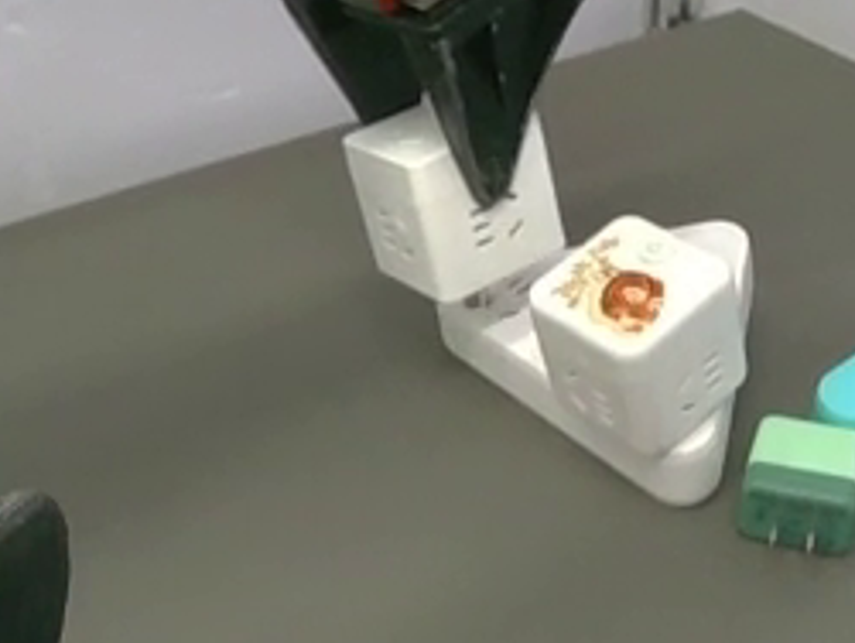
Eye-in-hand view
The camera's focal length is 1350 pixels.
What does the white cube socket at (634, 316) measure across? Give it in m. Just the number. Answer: 0.077
